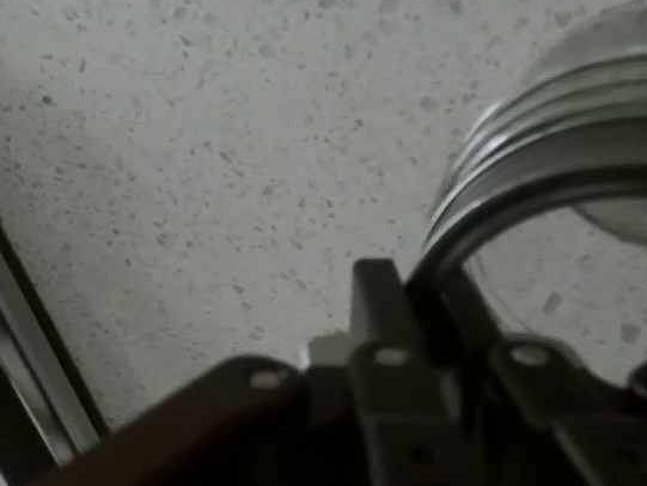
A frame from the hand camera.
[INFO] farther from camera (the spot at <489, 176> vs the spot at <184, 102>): the spot at <184, 102>
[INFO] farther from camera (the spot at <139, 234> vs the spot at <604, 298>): the spot at <139, 234>
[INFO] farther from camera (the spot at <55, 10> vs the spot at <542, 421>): the spot at <55, 10>
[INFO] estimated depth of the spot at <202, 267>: 30.2 centimeters
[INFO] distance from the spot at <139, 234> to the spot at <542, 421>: 21.5 centimeters
